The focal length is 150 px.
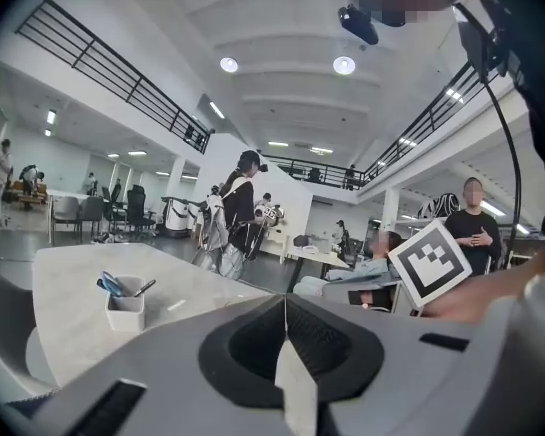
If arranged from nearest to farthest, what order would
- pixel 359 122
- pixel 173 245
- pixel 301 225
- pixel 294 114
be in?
pixel 173 245 < pixel 301 225 < pixel 359 122 < pixel 294 114

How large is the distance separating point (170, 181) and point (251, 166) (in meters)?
4.007

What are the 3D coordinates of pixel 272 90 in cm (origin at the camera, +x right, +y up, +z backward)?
(-5.4, 476.0, -460.8)

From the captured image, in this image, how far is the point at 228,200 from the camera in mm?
1091

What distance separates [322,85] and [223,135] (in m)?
3.718

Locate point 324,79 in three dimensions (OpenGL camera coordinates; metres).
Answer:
(1.589, 4.403, -3.574)

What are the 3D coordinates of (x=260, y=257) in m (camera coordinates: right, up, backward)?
(-0.333, -1.084, -4.043)

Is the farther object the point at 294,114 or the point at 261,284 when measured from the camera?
the point at 294,114

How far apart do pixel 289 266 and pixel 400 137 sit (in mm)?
4248

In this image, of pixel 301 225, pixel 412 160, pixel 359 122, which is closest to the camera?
pixel 412 160

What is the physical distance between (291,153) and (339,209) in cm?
487.2

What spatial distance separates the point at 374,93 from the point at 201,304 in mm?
6097

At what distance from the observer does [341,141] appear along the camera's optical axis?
6004 millimetres

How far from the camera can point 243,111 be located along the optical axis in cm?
598.4

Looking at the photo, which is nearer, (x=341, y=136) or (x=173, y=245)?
(x=173, y=245)

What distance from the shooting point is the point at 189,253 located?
9.858 ft

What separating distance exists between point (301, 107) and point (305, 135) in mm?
1601

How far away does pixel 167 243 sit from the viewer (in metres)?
3.171

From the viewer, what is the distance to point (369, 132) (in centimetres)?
484.5

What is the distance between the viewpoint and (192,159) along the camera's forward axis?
4381 mm

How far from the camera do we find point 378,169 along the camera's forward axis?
14.013 feet

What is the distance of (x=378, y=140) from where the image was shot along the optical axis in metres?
4.996
